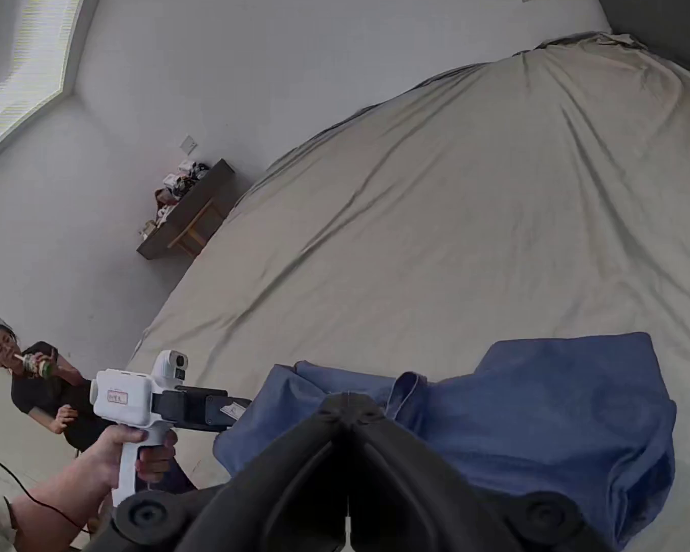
Depth-wise, pixel (165, 283) exceeds pixel (486, 280) by 1861 mm.
Measured from the camera, pixel (424, 463) is 63 mm away.
Looking through the camera, pixel (164, 220) is about 1473 mm away.
